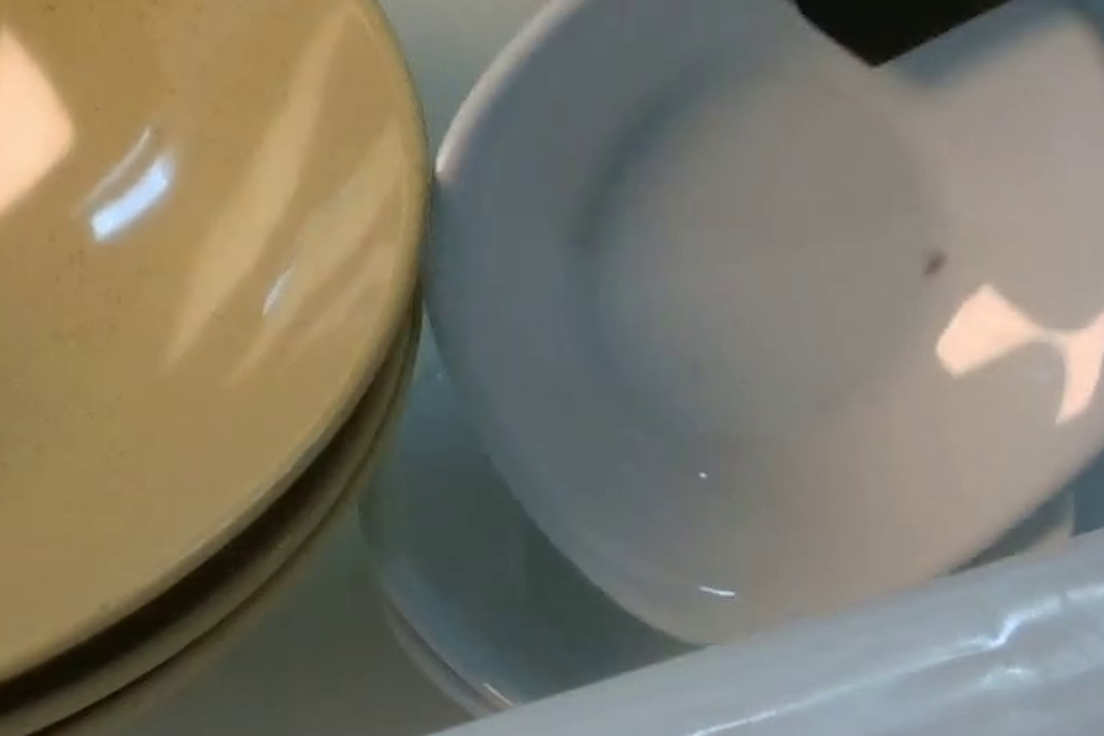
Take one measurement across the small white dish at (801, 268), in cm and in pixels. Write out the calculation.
Physical span ≈ 12.6 cm
Opposite edges: (504, 476), (1092, 27)
Span in the image = √((1092 − 504)² + (476 − 27)²) = 740 px
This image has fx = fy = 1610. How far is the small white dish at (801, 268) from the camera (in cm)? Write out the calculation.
Distance from the camera = focal length × physical span / span in the image = 1610 × 12.6 / 740 = 27.4 cm
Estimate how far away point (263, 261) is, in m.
0.29
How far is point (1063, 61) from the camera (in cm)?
27.9
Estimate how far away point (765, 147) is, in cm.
29.8
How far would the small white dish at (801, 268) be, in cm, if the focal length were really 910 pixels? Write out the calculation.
Distance from the camera = focal length × physical span / span in the image = 910 × 12.6 / 740 = 15.5 cm
